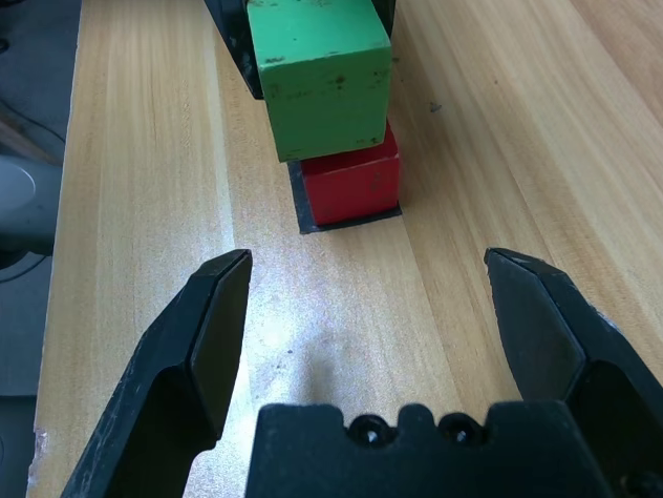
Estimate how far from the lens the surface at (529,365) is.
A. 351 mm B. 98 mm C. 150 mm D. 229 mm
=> B.
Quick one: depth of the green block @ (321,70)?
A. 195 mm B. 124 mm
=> B.
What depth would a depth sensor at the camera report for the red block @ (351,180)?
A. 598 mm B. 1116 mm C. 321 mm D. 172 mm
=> D.
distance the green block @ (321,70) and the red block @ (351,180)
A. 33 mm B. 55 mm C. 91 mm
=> B.
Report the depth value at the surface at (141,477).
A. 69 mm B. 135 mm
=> A.
